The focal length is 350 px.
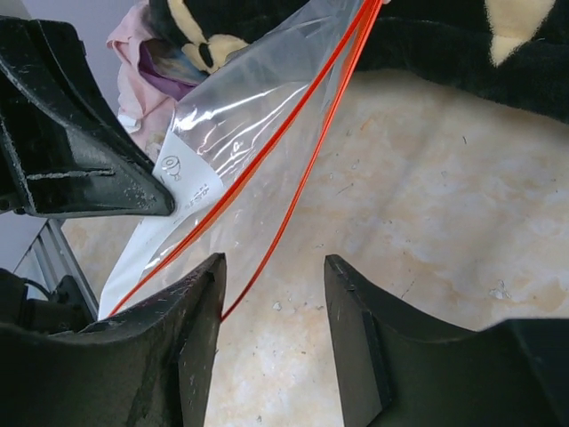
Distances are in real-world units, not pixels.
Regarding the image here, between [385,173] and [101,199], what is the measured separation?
0.218 m

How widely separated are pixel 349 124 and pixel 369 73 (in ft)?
0.198

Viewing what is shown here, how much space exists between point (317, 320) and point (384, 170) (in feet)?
0.455

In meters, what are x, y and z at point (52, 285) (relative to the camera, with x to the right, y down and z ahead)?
(-0.382, 0.113, 0.568)

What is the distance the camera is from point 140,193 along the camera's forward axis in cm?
17.9

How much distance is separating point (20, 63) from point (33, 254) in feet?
2.080

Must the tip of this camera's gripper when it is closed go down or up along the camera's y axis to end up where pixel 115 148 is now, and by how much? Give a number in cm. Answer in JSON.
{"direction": "up", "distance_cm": 5.5}

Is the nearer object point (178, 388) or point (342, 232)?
point (178, 388)

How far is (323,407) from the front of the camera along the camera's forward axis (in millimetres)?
253

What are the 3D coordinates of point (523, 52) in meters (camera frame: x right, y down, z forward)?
(0.132, -0.090, 0.190)

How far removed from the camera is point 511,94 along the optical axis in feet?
0.679

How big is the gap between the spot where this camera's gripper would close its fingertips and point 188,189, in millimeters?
64

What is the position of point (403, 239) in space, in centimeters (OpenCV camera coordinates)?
(9.1, 1.8, 26.8)

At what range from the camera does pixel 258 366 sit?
0.973 feet

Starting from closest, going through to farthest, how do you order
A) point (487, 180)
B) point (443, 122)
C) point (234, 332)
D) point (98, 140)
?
point (98, 140), point (487, 180), point (443, 122), point (234, 332)

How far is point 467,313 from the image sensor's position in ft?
0.735

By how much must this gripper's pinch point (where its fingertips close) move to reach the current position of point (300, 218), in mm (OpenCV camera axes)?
(19, -18, 183)

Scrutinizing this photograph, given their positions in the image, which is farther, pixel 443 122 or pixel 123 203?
pixel 443 122

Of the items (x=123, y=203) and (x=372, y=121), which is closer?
(x=123, y=203)

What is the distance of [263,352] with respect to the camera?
299mm

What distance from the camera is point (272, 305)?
312 mm

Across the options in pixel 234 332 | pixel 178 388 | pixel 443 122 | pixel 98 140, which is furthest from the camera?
pixel 234 332

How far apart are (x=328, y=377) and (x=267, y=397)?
58 mm

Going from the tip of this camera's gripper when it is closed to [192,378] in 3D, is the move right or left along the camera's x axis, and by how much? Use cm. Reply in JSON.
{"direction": "left", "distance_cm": 2.0}

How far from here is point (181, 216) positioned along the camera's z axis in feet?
0.599

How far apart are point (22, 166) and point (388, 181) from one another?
25.2 cm

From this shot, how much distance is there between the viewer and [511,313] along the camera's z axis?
0.211 m
